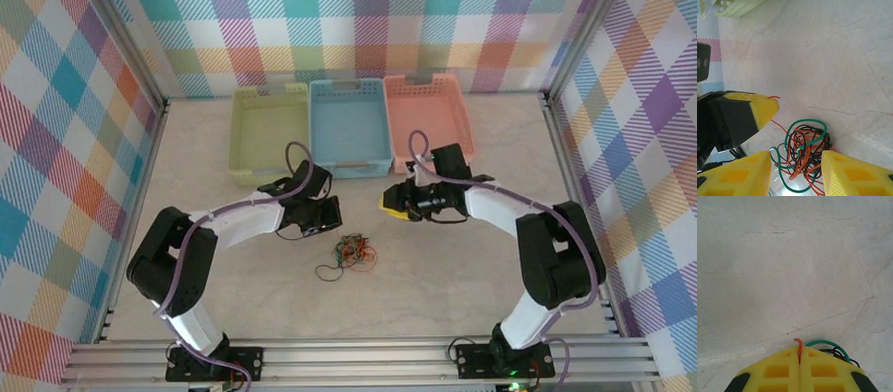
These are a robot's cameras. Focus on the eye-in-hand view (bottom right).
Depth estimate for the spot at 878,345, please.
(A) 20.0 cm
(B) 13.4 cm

(A) 20.0 cm

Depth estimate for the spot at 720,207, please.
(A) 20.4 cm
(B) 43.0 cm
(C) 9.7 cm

(C) 9.7 cm

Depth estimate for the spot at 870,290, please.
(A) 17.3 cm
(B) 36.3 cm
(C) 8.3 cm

(A) 17.3 cm

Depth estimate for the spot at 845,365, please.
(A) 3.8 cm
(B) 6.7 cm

(B) 6.7 cm

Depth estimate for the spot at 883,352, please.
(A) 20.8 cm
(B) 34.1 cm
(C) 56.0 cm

(A) 20.8 cm

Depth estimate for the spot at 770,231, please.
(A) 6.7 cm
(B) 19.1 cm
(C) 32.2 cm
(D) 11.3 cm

(D) 11.3 cm

